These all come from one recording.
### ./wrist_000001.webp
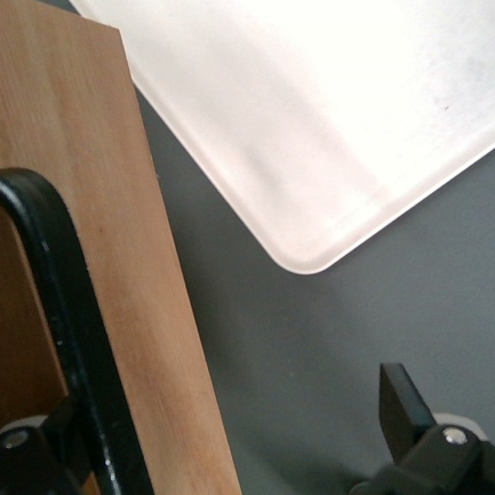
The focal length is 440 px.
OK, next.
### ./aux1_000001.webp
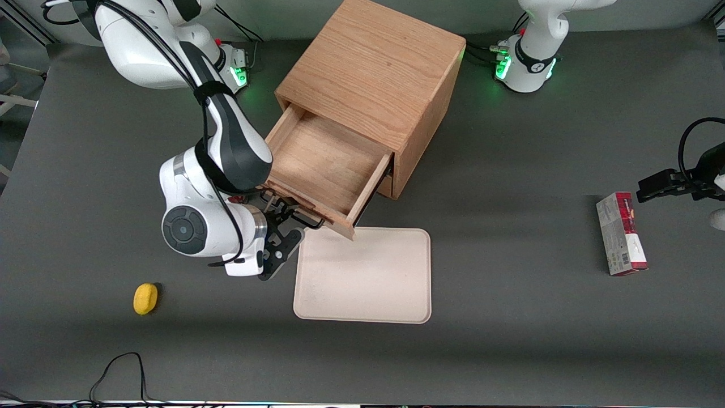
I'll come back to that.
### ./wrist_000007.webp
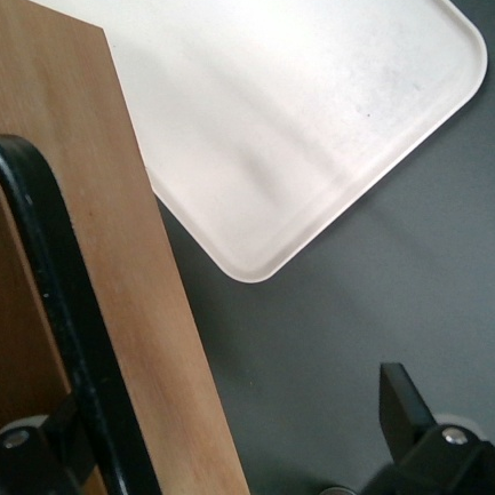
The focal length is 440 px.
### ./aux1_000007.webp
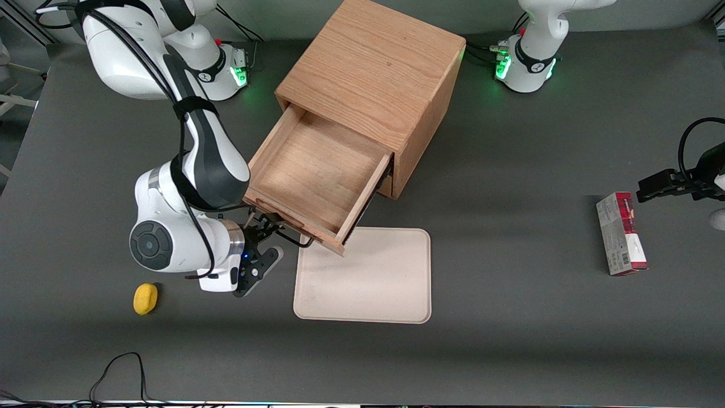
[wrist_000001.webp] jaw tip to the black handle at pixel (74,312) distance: 6.8 cm
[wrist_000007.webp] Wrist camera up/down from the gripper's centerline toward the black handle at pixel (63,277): up
